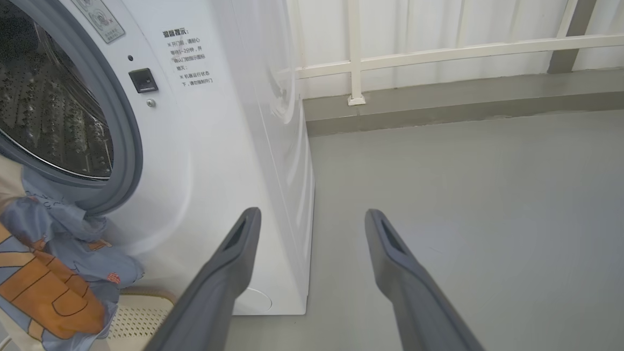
> Please tell me the depth of the surface at <586, 99> as seen from the camera.
roughly 83.9 cm
> Determine the additional camera distance of the surface at <61, 122> over the surface at <208, 71>.
roughly 31.6 cm
> The surface at <328, 76>: less than 200 cm from camera? Answer yes or no.
yes
> What's the 3D distance the surface at <586, 99> to the surface at <328, 76>?
roughly 87.2 cm
> How far are the surface at <521, 40> and the surface at <208, 71> from each other?
roughly 113.4 cm
> What's the distance between the surface at <80, 254> and the surface at <86, 252>?
roughly 0.7 cm
> The surface at <521, 40>: less than 200 cm from camera? Answer yes or no.
yes
> What's the distance to the surface at <80, 254> from the camera position?
roughly 32.5 cm
